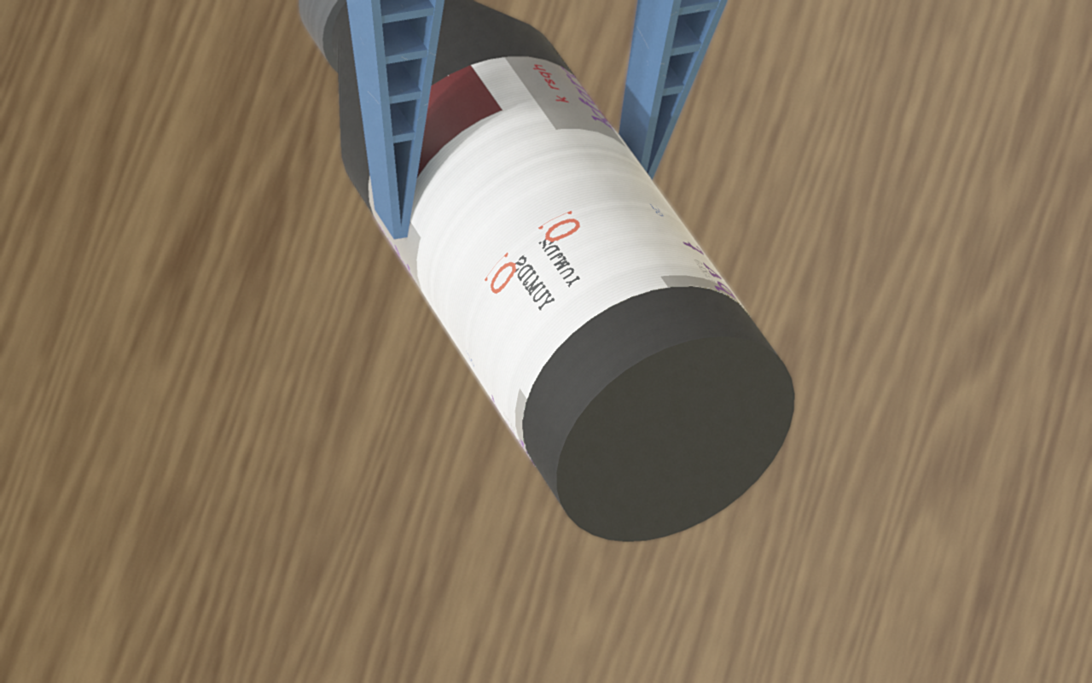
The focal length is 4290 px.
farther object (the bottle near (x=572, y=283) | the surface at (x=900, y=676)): surface at (x=900, y=676)
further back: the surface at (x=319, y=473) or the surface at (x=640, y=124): surface at (x=319, y=473)
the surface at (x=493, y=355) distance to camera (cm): 79.5
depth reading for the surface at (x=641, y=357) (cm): 76.9
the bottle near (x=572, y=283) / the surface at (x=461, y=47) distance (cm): 7.0
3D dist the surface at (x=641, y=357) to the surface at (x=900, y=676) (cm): 111.7
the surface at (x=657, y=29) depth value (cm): 82.0
